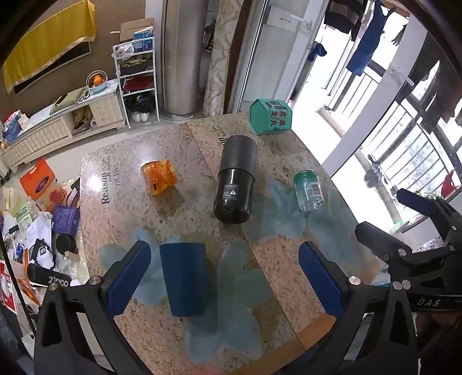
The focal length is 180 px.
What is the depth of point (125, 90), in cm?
115.0
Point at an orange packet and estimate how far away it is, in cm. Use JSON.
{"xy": [157, 179], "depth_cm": 30.2}
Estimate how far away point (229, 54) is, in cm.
110.0
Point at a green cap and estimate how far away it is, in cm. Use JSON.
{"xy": [306, 177], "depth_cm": 36.3}
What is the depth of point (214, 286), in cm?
27.7
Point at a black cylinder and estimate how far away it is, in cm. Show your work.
Pixel: (235, 180)
Edge pixels: (218, 177), (255, 182)
Size in pixels = sqrt((255 - 218)**2 + (182 - 177)**2) = 37 px
Actual size ~ 6.9 cm
Depth = focal length * actual size / size in pixels = 180 * 6.9 / 37 = 33.6 cm
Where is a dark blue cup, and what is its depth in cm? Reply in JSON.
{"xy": [184, 278], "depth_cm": 22.1}
